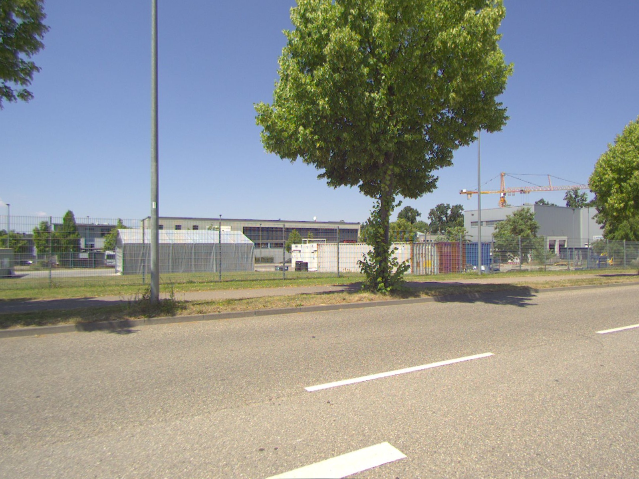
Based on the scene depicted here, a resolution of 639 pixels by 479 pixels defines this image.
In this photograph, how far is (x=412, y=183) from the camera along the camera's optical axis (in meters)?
12.3

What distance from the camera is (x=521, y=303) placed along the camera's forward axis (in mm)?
9501

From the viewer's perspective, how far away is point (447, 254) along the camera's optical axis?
2601 cm

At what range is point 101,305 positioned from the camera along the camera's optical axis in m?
7.73

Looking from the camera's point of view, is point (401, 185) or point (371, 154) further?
point (401, 185)

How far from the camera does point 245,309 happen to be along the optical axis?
7726mm

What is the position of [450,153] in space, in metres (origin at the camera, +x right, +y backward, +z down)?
(3.99, -11.94, -2.52)

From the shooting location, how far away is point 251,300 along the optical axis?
832 cm

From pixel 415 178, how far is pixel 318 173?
9.28 feet

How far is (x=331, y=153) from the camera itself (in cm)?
1139

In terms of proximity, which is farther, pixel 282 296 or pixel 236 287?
pixel 236 287

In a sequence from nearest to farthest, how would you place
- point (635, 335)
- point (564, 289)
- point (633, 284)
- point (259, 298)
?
point (635, 335) < point (259, 298) < point (564, 289) < point (633, 284)

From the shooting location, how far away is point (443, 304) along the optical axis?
9.21m

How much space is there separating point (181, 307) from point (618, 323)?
27.4ft

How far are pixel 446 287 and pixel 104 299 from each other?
8690mm

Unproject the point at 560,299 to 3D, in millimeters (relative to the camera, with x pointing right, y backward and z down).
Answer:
(6382, -10300, 1527)

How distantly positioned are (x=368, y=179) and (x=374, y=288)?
343 cm

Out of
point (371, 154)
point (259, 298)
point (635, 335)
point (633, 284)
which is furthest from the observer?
point (633, 284)

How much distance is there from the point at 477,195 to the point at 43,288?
1784 centimetres

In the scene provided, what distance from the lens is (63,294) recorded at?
9.87 meters

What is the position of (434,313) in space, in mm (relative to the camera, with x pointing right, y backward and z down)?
(2394, -8146, 1475)

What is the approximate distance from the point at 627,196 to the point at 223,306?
1847 cm

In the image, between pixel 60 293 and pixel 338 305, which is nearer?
pixel 338 305
